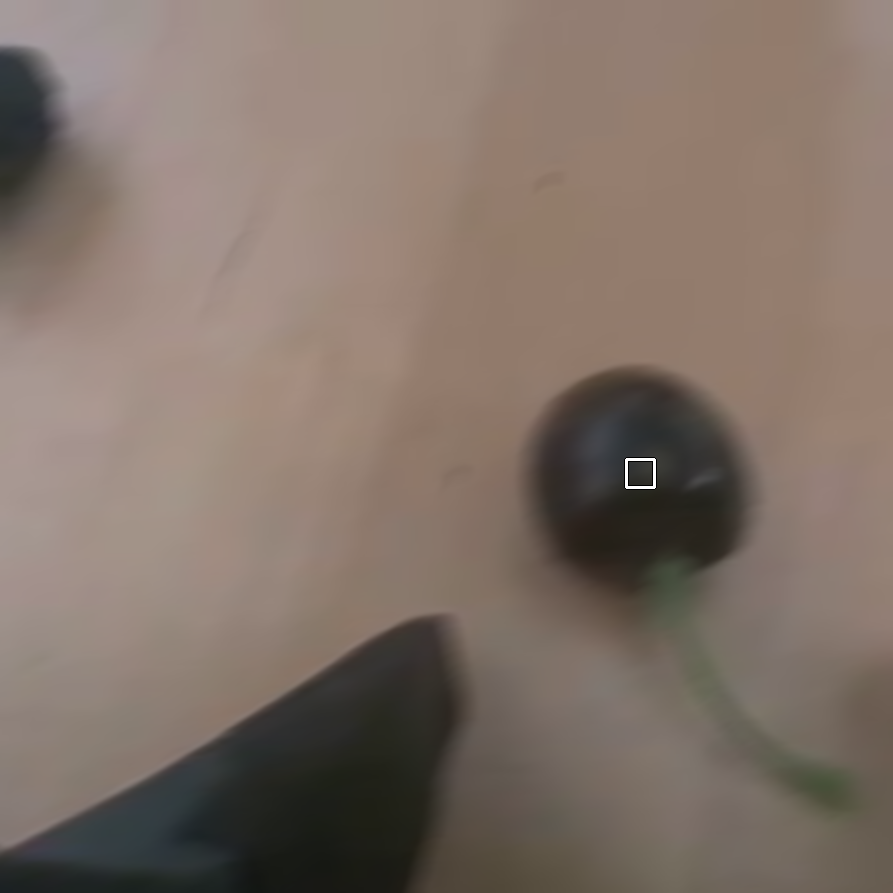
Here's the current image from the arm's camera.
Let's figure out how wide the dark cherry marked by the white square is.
Approx. 2.3 centimetres
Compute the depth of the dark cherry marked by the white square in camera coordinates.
Approx. 9.8 centimetres
